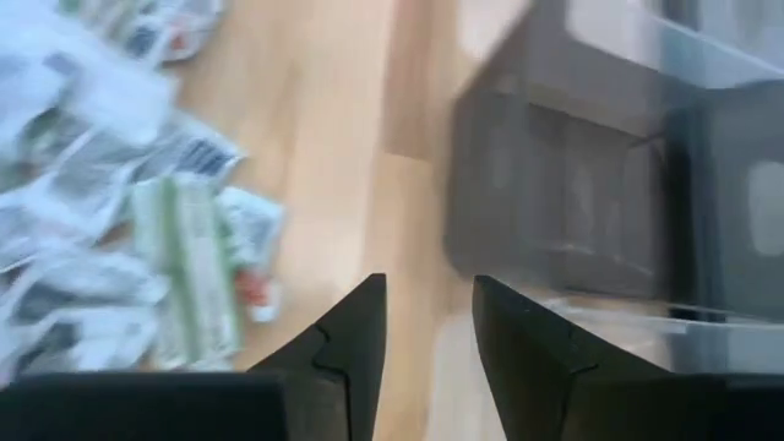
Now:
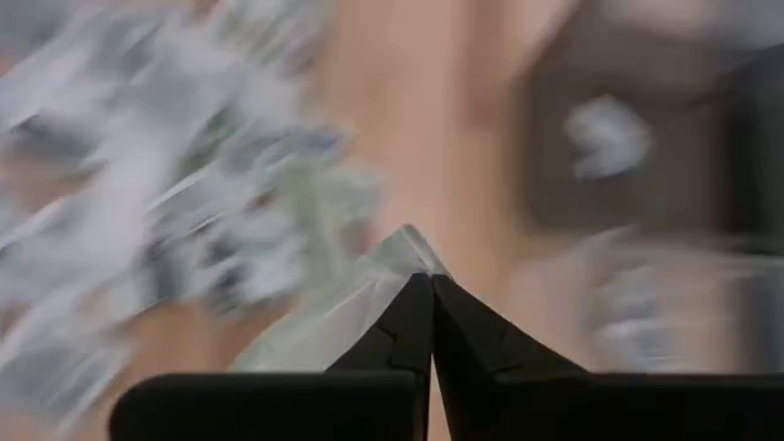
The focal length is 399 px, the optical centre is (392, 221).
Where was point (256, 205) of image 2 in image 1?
[91, 236]
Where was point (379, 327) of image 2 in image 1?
on the gripper
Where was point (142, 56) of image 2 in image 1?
out of view
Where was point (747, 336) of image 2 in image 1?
hidden
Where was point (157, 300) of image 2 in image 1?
out of view
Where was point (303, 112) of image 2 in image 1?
[173, 114]
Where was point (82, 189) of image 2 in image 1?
out of view
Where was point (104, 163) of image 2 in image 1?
out of view
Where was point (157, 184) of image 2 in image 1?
out of view
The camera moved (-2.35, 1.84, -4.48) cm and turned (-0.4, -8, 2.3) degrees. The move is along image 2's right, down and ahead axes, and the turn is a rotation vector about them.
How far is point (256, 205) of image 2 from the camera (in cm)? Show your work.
In image 1: (91, 236)
Lens distortion: small
Corrected for the turn = (91, 236) rotated by (0.4, 8, -2.3) degrees = (171, 242)
Parallax in x = 171 - 256 = -85 px
Pixels from centre = 171 - 392 = -221 px
Depth = (focal length * move right - pixels from centre * move ahead) / parallax = (399 * (-2.35) - (-221) * (-4.48)) / (-85) = (-937.65 - 990.08) / (-85) = -1927.73 / (-85) = 22.7 cm
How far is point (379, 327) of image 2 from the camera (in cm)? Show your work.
In image 1: it moves with the camera, so can't triangulate
Depth ~ 7.3 cm
